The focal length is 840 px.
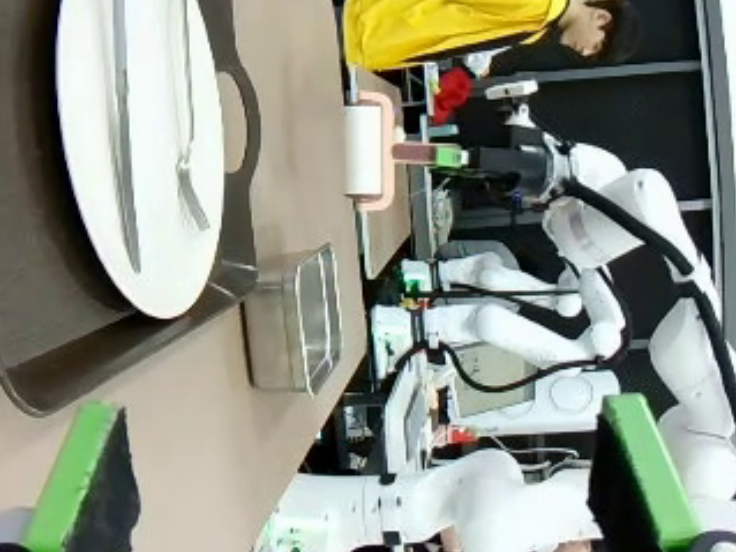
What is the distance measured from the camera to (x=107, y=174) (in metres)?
0.46

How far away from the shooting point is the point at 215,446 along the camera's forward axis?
2.133 feet

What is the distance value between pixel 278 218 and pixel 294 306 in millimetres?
195

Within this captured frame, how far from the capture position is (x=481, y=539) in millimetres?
1225

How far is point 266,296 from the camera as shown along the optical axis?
2.391ft

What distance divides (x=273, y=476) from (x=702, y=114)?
4414 mm

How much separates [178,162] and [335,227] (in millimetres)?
645

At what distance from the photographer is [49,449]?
40.2 centimetres

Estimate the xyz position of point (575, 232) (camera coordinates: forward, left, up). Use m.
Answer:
(1.111, -0.281, 0.056)

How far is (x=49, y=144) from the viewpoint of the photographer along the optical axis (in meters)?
0.41

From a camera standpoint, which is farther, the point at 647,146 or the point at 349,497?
the point at 647,146

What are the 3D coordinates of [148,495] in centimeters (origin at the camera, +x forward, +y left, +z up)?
(51.7, 13.9, -14.3)

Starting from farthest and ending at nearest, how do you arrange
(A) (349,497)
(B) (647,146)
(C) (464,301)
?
1. (B) (647,146)
2. (C) (464,301)
3. (A) (349,497)

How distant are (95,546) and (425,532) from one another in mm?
1176

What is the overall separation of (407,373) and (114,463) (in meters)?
2.41

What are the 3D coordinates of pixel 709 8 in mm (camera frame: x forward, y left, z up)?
(4326, -1956, 1482)

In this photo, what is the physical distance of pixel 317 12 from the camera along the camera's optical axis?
46.35 inches

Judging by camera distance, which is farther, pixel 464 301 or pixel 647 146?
pixel 647 146

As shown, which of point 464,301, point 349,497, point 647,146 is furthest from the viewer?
point 647,146

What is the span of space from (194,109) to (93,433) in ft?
1.58

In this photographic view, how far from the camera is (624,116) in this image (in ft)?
15.33

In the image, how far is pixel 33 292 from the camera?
393 mm
